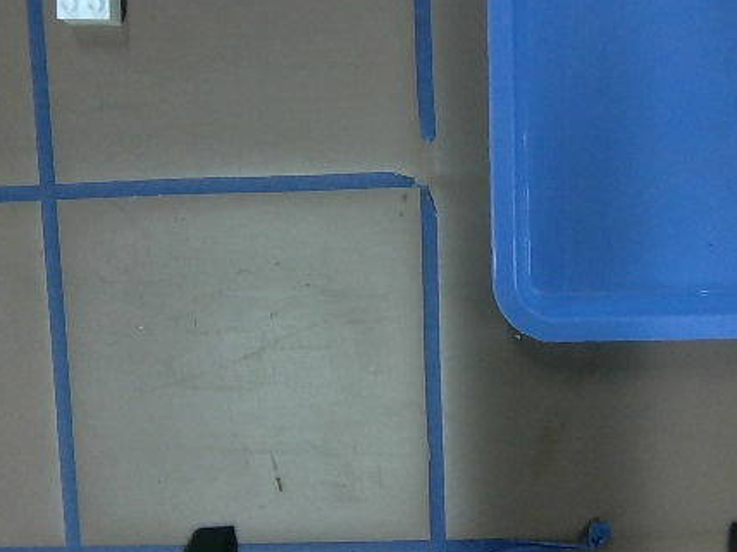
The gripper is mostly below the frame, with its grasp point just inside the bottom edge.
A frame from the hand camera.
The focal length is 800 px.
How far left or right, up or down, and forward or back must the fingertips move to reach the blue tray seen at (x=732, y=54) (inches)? 6.8 right, 5.4 up, 13.5 forward
